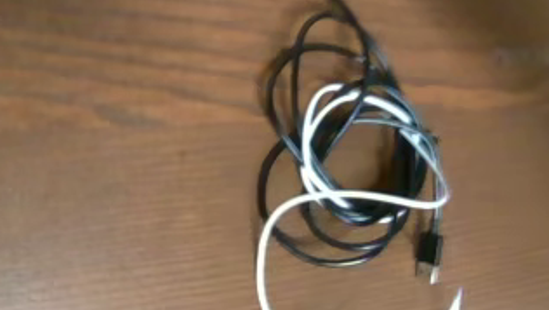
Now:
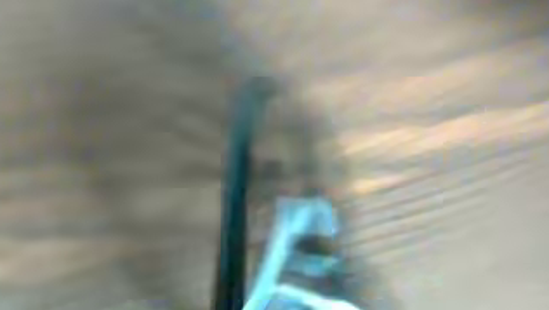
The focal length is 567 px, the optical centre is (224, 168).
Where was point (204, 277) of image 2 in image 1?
[273, 146]
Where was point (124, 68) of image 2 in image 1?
[245, 2]
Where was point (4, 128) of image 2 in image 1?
[169, 22]
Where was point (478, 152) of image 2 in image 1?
[434, 108]
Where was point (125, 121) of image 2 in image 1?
[241, 37]
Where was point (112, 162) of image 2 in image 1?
[230, 62]
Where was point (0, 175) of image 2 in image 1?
[164, 53]
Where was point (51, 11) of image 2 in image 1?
out of view
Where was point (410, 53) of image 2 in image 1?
[409, 36]
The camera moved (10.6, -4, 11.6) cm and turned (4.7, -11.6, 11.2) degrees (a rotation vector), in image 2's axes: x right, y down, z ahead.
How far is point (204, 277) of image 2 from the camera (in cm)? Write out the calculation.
Same point in image 1: (273, 146)
Lens distortion: small
Without the rotation = (273, 146) rotated by (-4.7, 11.6, -11.2) degrees = (391, 171)
Disparity in x = 391 - 204 = 187 px
Pixels from centre = 391 - 224 = 167 px
Depth = (focal length * move right - pixels from centre * move ahead) / disparity = (567 * 10.6 - 167 * 11.6) / 187 = (6010.2 - 1937.2) / 187 = 4073 / 187 = 21.8 cm
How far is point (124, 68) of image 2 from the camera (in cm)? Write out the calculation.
Same point in image 1: (245, 2)
Lens distortion: small
Without the rotation = (245, 2) rotated by (-4.7, 11.6, -11.2) degrees = (331, 36)
Disparity in x = 331 - 124 = 207 px
Pixels from centre = 331 - 224 = 107 px
Depth = (focal length * move right - pixels from centre * move ahead) / disparity = (567 * 10.6 - 107 * 11.6) / 207 = (6010.2 - 1241.2) / 207 = 4769 / 207 = 23.0 cm
